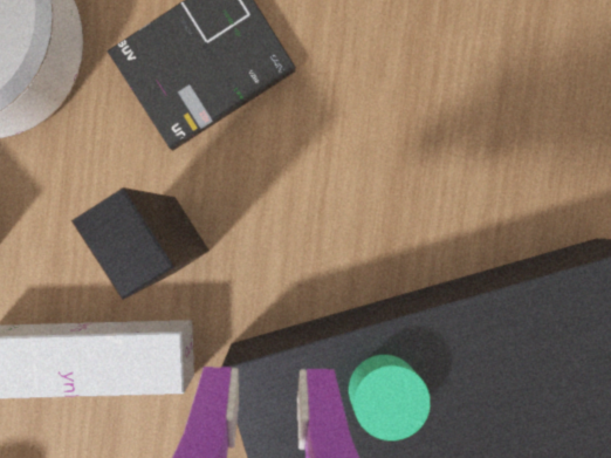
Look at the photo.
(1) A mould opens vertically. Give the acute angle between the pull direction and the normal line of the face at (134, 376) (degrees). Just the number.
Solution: 0
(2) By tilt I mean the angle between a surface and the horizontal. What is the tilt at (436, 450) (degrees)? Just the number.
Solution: 0
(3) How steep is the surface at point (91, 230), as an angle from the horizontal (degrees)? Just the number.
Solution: 0
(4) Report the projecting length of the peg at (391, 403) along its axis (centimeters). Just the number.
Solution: 1.3
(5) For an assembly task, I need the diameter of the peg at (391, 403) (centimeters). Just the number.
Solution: 2.7
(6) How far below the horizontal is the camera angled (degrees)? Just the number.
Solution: 87
